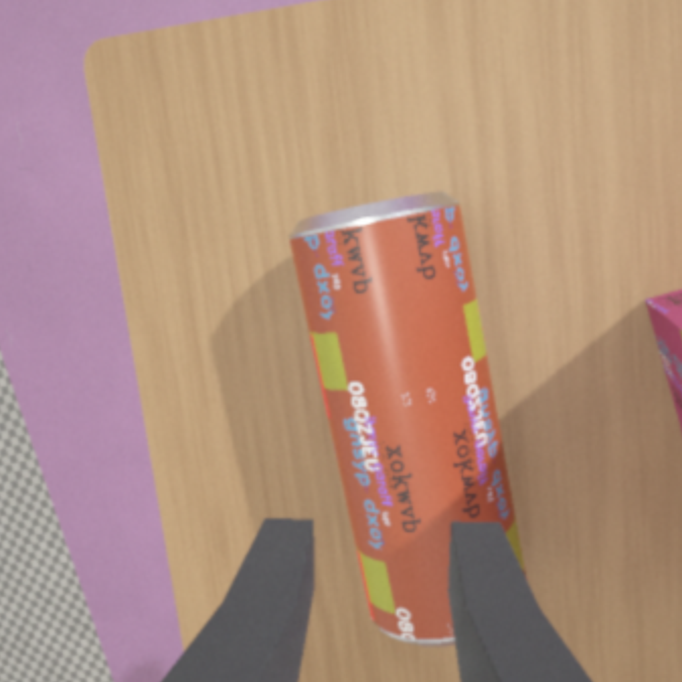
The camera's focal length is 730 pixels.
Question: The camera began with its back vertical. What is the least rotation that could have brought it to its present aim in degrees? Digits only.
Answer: 72

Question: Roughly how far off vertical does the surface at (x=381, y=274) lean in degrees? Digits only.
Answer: 80

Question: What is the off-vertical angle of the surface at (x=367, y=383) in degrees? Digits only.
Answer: 77

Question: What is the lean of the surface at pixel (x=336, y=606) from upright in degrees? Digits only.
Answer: 90

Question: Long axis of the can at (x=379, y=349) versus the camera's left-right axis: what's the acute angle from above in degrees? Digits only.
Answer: 78

